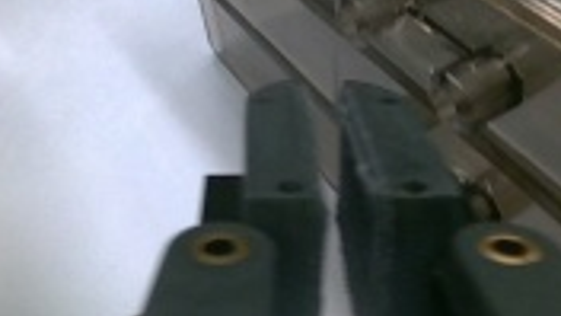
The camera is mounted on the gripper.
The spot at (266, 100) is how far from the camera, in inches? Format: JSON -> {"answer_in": 3.9}
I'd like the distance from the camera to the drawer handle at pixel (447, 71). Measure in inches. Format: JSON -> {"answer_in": 3.7}
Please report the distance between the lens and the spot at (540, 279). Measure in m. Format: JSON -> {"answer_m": 0.064}
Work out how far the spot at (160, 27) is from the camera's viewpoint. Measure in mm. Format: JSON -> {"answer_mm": 265}
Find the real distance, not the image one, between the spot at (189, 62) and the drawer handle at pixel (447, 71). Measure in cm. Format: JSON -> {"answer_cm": 16.8}
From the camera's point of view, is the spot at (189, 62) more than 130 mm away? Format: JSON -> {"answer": true}
